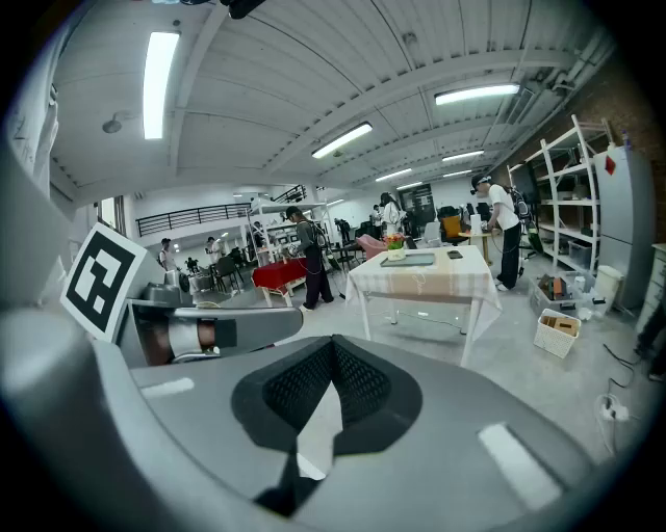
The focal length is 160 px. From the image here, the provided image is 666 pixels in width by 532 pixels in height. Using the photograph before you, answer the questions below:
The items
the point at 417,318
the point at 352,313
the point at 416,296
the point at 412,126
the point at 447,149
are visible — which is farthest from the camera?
the point at 447,149

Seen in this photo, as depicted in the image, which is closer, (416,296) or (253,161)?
(416,296)

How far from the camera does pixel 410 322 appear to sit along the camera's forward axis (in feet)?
4.96

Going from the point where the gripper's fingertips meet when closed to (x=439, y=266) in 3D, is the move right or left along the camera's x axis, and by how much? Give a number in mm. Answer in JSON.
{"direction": "right", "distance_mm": 579}

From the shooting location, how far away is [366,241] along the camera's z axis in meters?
3.06

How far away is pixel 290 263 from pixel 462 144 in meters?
5.60

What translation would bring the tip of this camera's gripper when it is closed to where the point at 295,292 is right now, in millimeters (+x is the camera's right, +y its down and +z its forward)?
(-798, 608, 3059)

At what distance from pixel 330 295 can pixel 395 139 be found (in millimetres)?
3735

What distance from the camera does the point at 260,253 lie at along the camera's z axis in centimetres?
307.5

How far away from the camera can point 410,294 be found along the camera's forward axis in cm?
81.0

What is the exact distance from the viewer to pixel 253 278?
2.54 meters

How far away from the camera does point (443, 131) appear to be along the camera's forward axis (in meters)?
2.37

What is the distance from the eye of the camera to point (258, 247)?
3176 millimetres

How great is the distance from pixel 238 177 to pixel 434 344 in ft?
14.50

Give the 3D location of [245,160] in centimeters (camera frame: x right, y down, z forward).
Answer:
(-184.0, -207.4, 268.8)

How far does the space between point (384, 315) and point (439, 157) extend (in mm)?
5410

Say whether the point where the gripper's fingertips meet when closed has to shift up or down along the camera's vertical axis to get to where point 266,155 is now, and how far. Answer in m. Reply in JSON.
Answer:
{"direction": "up", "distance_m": 2.230}

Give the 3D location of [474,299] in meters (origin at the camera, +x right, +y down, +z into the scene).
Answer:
(0.682, 0.192, 0.608)

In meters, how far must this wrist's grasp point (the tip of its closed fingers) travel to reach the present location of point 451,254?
1.11

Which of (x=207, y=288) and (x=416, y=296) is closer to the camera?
(x=416, y=296)

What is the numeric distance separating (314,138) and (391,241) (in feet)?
7.76

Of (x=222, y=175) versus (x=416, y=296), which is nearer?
(x=416, y=296)

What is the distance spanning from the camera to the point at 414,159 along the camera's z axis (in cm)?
434.3

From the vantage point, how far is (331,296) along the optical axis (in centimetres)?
242.6

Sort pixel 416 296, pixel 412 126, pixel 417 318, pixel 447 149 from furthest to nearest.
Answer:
pixel 447 149, pixel 412 126, pixel 417 318, pixel 416 296

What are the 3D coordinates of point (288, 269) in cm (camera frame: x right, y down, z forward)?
(-66.1, 13.3, 225.0)

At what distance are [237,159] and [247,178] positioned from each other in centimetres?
59.2
